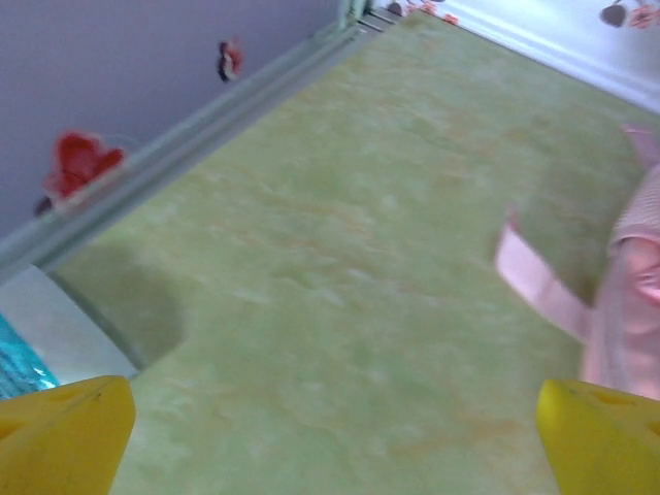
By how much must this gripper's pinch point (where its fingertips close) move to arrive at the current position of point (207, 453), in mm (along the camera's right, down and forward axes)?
(-59, 68, 96)

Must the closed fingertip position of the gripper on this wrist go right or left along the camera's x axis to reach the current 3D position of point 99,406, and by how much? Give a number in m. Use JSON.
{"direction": "left", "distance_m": 0.048}

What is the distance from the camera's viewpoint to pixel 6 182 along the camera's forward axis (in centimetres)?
26.8

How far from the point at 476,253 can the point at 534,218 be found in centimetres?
6.9

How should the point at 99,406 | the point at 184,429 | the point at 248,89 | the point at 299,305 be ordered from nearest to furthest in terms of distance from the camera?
1. the point at 99,406
2. the point at 184,429
3. the point at 299,305
4. the point at 248,89

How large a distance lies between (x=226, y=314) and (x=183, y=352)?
1.22 inches

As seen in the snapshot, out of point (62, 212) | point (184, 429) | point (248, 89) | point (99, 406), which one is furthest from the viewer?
point (248, 89)

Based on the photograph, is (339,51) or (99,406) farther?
(339,51)

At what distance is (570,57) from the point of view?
0.45 meters

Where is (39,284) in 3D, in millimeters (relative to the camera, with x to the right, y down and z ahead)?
(-156, 20, 215)

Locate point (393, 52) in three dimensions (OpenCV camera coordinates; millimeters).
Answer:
(68, -209, 431)

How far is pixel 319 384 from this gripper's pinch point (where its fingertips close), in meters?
0.13

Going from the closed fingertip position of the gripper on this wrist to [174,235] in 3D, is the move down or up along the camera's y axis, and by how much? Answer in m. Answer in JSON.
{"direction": "up", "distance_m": 0.037}

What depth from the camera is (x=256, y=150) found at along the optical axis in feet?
1.03

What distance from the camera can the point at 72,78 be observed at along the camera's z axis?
0.889 ft

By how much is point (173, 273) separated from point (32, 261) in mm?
97

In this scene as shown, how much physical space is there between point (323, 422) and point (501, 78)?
39.9 cm

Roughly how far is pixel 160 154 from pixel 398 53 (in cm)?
27.1

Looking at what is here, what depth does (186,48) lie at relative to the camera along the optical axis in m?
0.34

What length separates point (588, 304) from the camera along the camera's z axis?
275 mm

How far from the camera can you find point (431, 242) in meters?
0.29

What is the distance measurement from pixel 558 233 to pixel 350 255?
0.17m

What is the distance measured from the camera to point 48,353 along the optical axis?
0.19 metres

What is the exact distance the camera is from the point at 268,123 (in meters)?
0.34

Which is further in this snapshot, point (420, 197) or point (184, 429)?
point (420, 197)

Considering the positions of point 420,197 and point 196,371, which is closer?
point 196,371

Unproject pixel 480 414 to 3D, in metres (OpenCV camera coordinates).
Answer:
(0.082, 0.092, 0.221)
